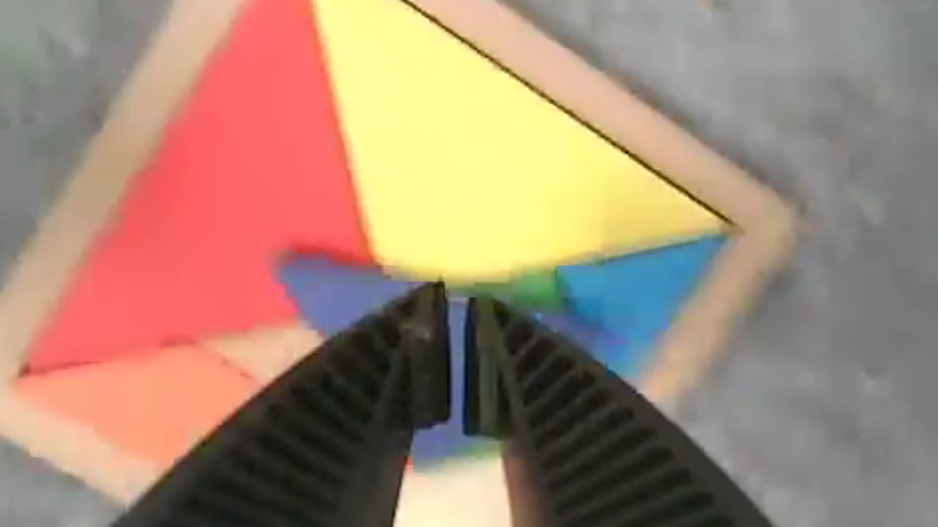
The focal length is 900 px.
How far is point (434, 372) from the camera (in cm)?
11.7
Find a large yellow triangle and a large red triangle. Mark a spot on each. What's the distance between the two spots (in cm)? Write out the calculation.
Large yellow triangle: at (479, 180), depth ~ 18.0 cm
Large red triangle: at (244, 180), depth ~ 17.7 cm
Gap in the image plane ~ 4.6 cm
Depth gap = 18.0 - 17.7 = 0.3 cm
Distance = sqrt(gap in the image plane**2 + depth gap**2) = sqrt(4.6**2 + 0.3**2) = 4.6 cm
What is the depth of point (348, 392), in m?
0.105
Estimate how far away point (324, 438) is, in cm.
9.7
